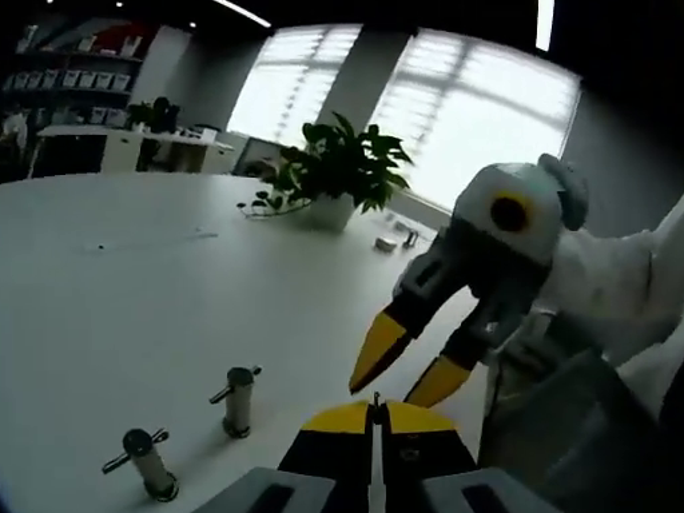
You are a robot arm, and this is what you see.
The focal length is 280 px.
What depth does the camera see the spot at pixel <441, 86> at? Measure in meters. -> 2.211 meters
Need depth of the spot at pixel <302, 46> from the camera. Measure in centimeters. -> 303.7 centimeters
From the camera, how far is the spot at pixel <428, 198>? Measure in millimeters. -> 2409 millimeters
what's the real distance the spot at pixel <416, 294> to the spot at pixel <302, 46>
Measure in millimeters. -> 4122 millimeters
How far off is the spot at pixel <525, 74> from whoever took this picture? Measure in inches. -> 70.3 inches
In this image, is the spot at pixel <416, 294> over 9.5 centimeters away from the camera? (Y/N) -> Y
